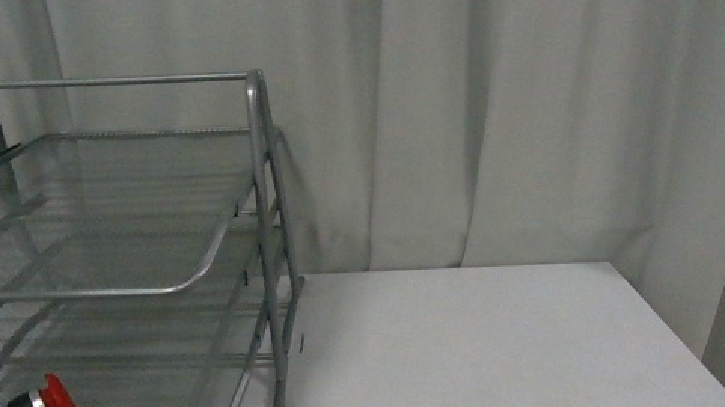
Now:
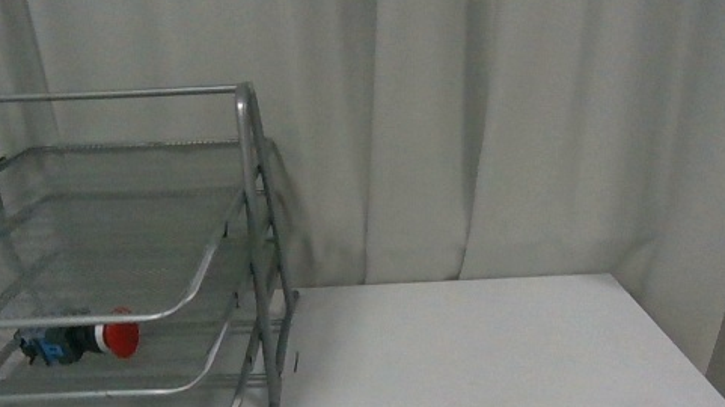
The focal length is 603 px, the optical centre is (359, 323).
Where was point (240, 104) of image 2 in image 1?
[250, 91]
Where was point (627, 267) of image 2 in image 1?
[625, 255]
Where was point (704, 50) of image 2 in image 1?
[701, 42]
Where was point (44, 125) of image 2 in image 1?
[58, 113]
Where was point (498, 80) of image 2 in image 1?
[499, 71]
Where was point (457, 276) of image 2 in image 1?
[459, 263]
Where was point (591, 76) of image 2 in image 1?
[591, 67]
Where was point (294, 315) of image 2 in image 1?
[300, 299]
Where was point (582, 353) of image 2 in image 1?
[580, 337]
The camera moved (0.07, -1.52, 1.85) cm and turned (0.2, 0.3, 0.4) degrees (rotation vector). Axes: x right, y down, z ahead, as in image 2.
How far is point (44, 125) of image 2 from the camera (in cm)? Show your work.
Same point in image 1: (58, 113)
Lens distortion: small
Corrected for the turn = (58, 113) rotated by (-0.2, -0.3, -0.4) degrees = (53, 117)
Disparity in x = 53 - 44 = 9 px, too small to triangulate
Estimated depth: about 60.0 cm
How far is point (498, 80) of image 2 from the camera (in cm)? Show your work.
Same point in image 1: (499, 71)
Lens distortion: small
Corrected for the turn = (499, 71) rotated by (-0.2, -0.3, -0.4) degrees = (494, 73)
Disparity in y = 73 - 80 = -7 px, too small to triangulate
Estimated depth: about 60.2 cm
